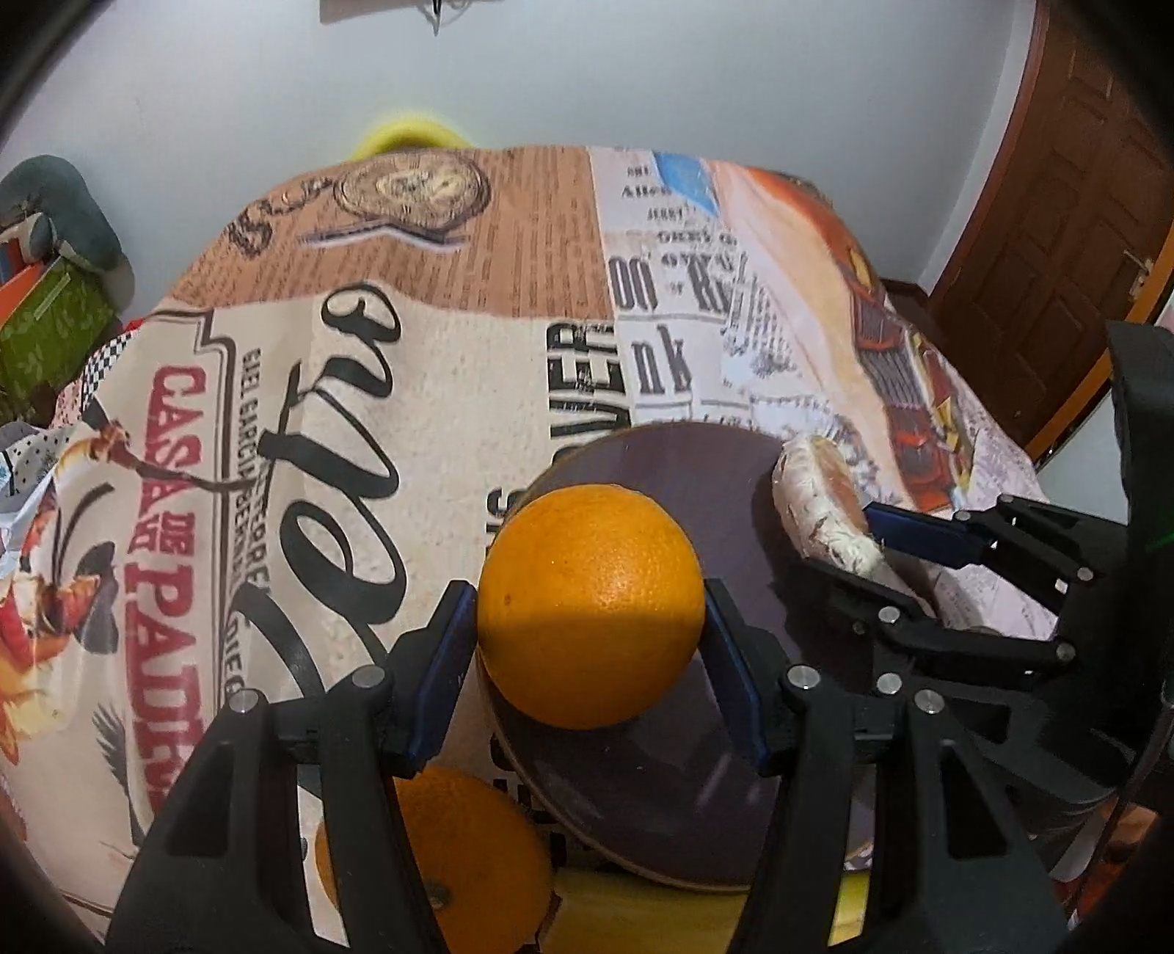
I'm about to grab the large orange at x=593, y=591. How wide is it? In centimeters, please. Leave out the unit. 5.4
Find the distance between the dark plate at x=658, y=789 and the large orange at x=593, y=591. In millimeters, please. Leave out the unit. 75
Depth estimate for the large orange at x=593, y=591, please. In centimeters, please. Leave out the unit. 9.3
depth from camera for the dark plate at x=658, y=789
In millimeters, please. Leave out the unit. 110
